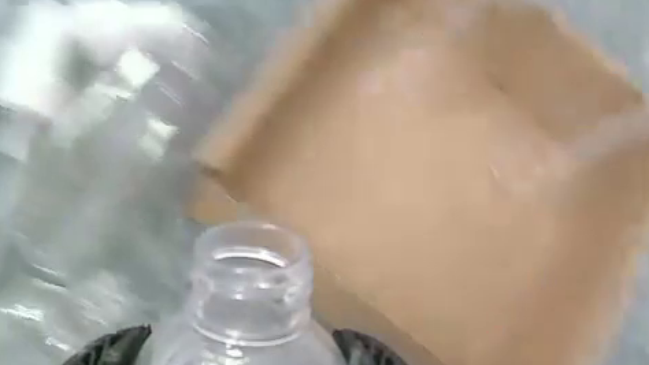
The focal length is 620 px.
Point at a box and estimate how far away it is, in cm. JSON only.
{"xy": [474, 177], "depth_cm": 31.0}
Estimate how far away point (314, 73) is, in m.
0.289
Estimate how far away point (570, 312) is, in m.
0.261
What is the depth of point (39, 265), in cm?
23.8
